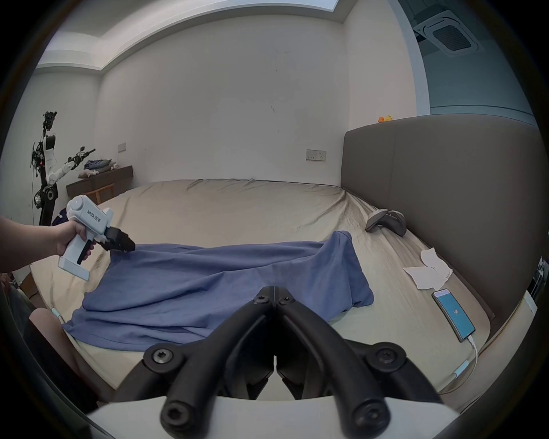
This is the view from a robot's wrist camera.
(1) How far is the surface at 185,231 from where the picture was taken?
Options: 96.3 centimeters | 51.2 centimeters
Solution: 51.2 centimeters
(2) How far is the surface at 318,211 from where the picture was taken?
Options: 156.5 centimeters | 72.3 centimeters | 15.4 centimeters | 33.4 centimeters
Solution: 72.3 centimeters
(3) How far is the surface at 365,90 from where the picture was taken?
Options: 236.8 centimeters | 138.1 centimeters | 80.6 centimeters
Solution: 80.6 centimeters
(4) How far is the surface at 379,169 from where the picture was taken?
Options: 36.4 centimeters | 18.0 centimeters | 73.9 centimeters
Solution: 73.9 centimeters
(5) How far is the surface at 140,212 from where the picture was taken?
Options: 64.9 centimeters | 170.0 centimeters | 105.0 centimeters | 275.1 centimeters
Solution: 64.9 centimeters
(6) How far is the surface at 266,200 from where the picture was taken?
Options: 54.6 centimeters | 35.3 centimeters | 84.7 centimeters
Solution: 84.7 centimeters
